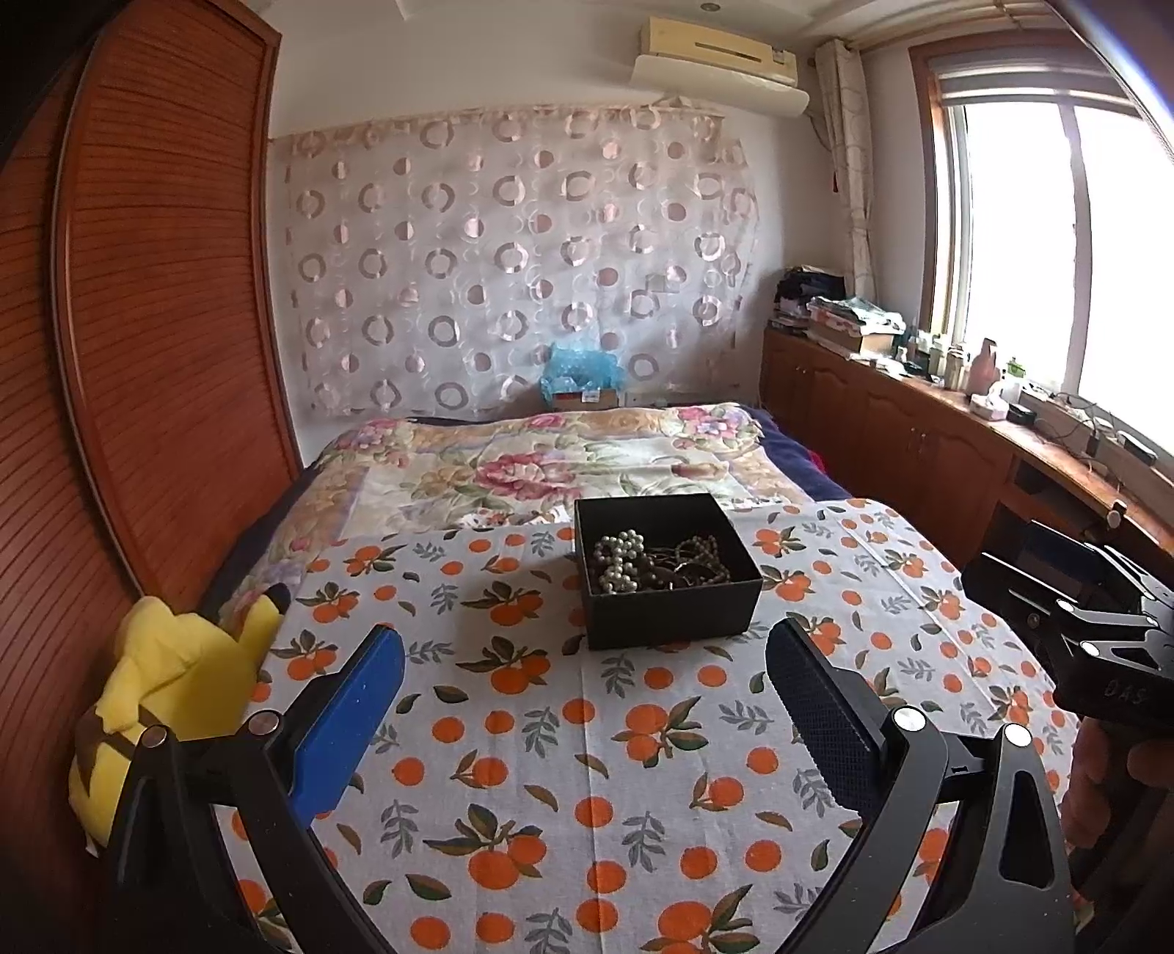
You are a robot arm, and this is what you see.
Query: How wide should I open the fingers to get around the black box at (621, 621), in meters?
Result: Roughly 0.14 m.
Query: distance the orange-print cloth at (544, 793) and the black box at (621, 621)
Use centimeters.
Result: Roughly 13 cm.
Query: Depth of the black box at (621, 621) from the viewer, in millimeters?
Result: Roughly 306 mm.
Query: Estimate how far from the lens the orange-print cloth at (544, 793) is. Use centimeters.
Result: Roughly 22 cm.
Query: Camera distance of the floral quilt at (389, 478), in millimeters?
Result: Roughly 1137 mm.
